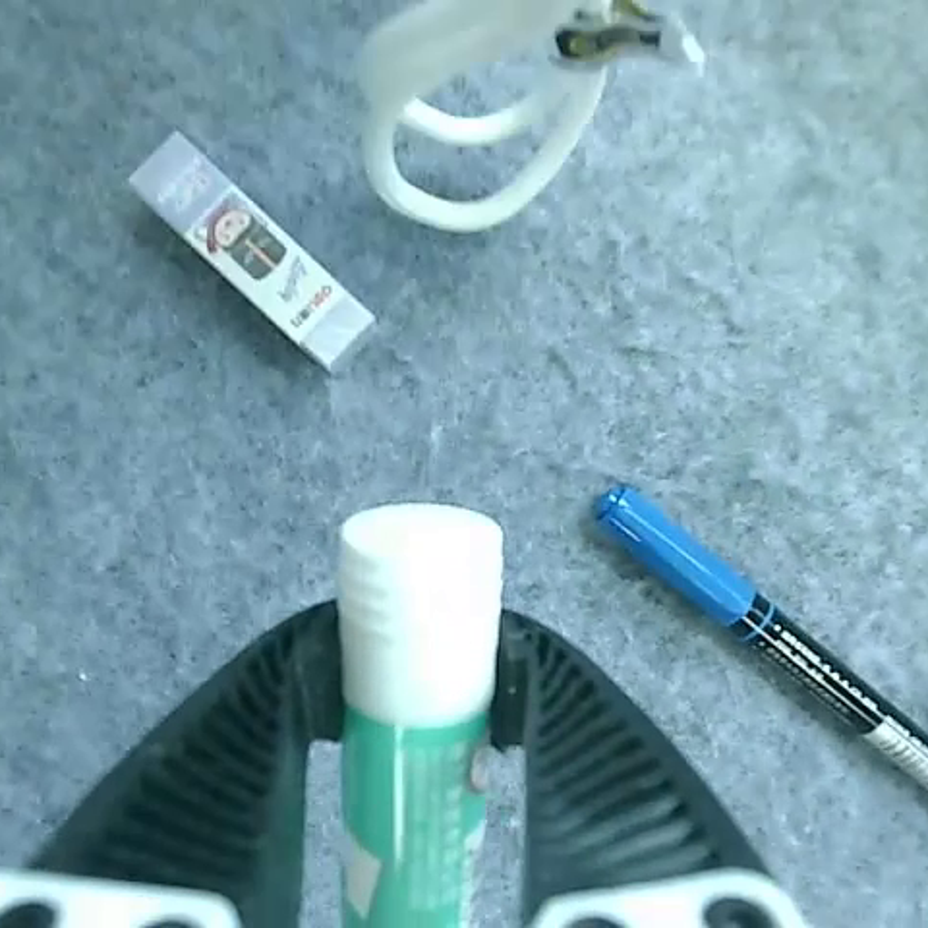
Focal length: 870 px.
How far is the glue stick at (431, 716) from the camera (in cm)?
11.7
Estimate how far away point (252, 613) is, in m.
0.204
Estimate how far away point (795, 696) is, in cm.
20.8
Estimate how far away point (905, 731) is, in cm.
19.9
